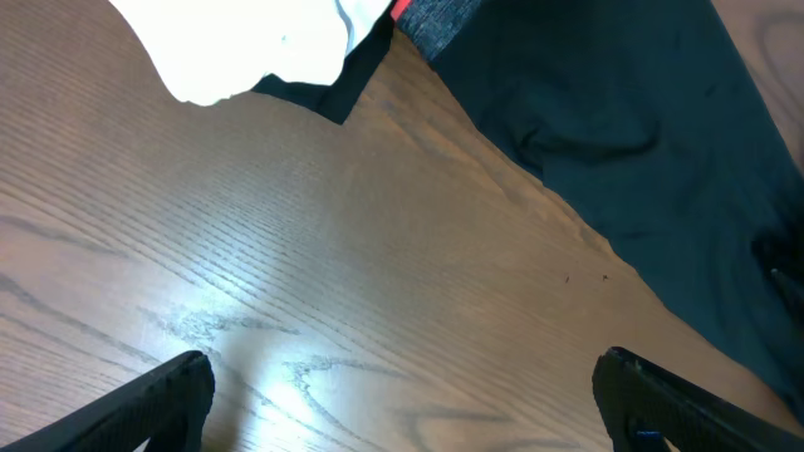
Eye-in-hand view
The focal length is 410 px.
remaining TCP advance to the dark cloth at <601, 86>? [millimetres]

287 mm

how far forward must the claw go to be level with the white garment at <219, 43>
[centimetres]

20.2 cm

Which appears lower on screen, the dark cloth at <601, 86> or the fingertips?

the fingertips

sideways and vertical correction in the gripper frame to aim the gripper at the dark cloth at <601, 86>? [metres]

right: 0.163 m; up: 0.028 m

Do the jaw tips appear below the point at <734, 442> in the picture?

no

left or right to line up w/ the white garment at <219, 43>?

left

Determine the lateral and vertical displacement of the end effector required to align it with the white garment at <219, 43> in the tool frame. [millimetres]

left: 115 mm; up: 64 mm

